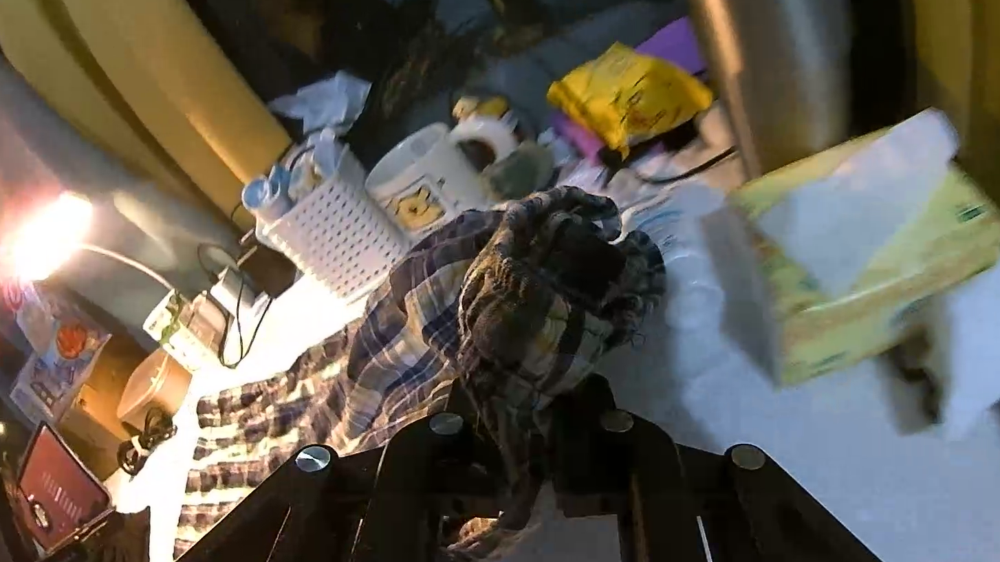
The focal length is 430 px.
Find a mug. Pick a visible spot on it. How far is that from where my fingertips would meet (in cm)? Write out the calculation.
Where the fingertips would meet: pixel (532, 348), depth ~ 12.9 cm
Mug: pixel (422, 181), depth ~ 35.6 cm
Forward = object depth - fingertip depth = 35.6 - 12.9 = 22.7 cm
Right of the fingertips ~ -9.2 cm
Down from the fingertips ~ -7.9 cm
Total distance = sqrt(forward**2 + right**2 + down**2) = sqrt(22.7**2 + (-9.2)**2 + (-7.9)**2) = 25.7 cm
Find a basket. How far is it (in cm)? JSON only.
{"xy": [338, 234], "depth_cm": 35.7}
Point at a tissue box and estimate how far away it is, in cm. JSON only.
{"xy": [820, 318], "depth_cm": 12.1}
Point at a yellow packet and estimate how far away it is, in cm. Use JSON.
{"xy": [628, 98], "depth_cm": 29.3}
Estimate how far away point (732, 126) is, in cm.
21.2
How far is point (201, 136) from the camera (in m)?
0.344
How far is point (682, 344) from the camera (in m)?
0.198
